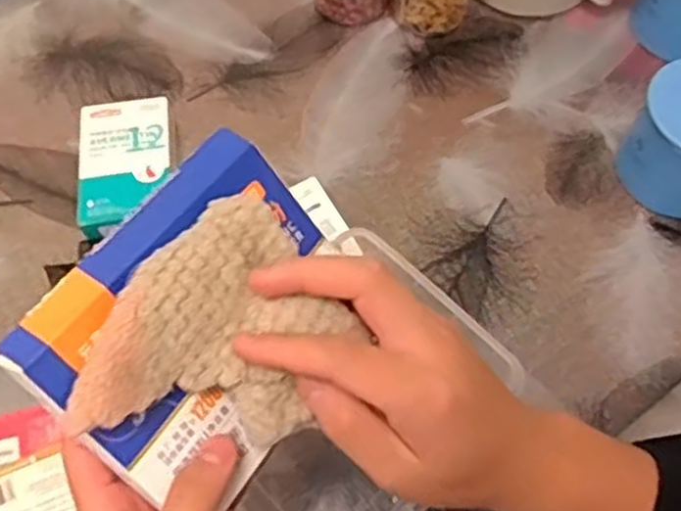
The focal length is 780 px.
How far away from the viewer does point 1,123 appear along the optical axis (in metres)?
0.730

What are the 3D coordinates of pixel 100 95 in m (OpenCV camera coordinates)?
(-0.231, -0.156, 0.745)

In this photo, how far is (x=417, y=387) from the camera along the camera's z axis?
12.87 inches

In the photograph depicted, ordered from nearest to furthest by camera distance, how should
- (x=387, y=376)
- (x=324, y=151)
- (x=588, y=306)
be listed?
(x=387, y=376)
(x=588, y=306)
(x=324, y=151)

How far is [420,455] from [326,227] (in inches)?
12.98

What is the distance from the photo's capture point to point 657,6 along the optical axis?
715 mm

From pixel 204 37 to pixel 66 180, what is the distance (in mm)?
199

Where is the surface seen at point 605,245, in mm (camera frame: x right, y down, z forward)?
(229, -10, 665)

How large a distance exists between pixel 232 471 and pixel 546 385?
1.106 ft

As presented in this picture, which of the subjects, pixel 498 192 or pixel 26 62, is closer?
pixel 498 192

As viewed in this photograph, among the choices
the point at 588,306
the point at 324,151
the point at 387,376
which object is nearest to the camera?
the point at 387,376

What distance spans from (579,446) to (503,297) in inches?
11.19

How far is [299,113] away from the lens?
0.731 m

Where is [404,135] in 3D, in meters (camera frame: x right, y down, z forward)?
(0.061, -0.115, 0.725)

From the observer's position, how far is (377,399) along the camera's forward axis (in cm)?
33.1

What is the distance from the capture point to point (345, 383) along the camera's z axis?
1.075ft

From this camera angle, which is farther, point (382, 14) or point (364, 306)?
point (382, 14)

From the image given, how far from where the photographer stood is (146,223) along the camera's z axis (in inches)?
13.71

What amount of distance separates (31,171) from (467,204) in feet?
1.293

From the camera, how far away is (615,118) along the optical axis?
73.1 cm

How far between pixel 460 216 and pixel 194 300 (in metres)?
0.396

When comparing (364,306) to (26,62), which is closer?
(364,306)

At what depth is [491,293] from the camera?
0.651 m
